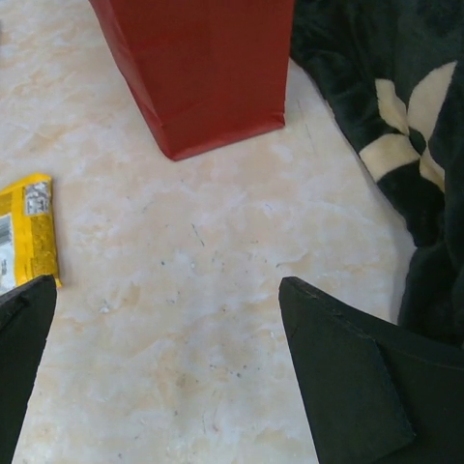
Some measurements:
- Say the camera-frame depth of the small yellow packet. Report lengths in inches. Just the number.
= 13.9
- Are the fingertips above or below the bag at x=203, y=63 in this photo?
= Below
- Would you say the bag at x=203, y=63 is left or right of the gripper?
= right
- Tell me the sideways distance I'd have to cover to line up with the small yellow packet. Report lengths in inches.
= left by 5.5
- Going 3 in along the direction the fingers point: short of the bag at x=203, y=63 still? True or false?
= True
